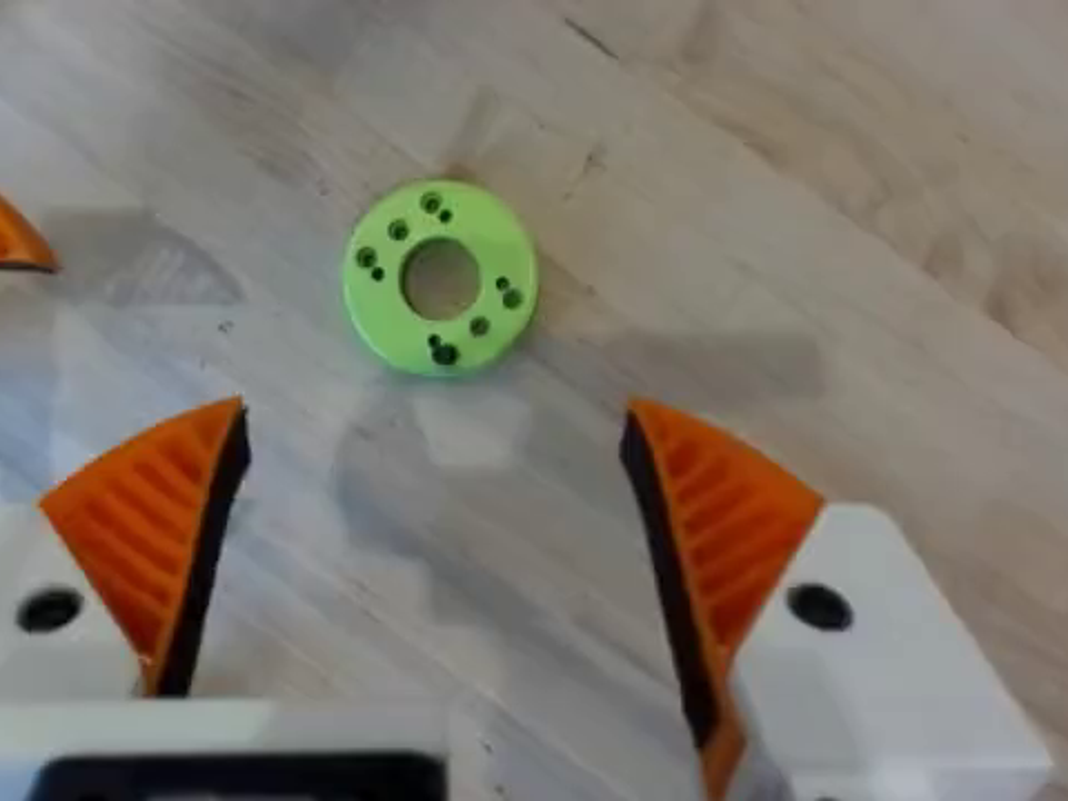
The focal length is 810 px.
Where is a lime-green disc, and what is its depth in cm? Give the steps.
Location: (437, 210)
Endpoints: (343, 278), (537, 278)
Span in pixels = 537 - 343 = 194 px
Physical span ≈ 8.8 cm
Distance from the camera = focal length · physical span / span in pixels = 810 · 8.8 / 194 = 36.7 cm
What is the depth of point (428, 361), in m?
0.375
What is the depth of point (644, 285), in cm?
38.5
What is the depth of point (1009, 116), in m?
0.369
